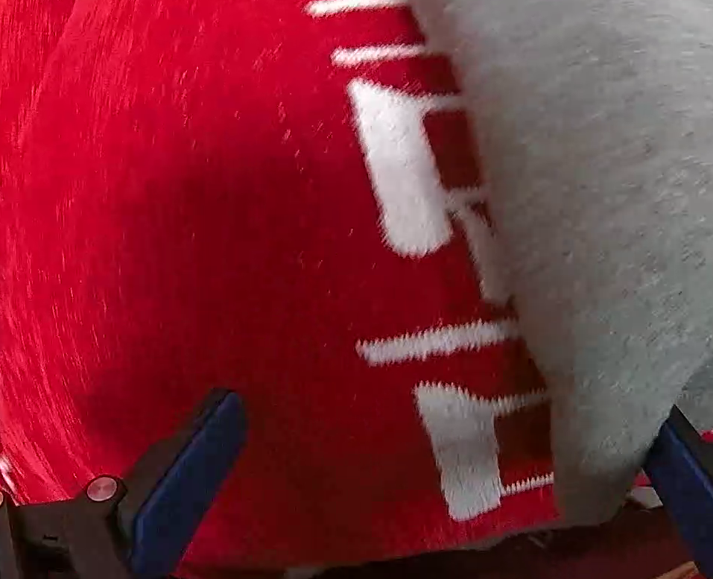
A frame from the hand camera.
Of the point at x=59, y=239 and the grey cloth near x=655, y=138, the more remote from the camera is the point at x=59, y=239.
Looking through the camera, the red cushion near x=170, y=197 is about 124 mm away.
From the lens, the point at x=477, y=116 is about 94 mm away.
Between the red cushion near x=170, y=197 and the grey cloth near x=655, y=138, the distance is 125 mm.
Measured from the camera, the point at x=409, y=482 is 127 mm away.
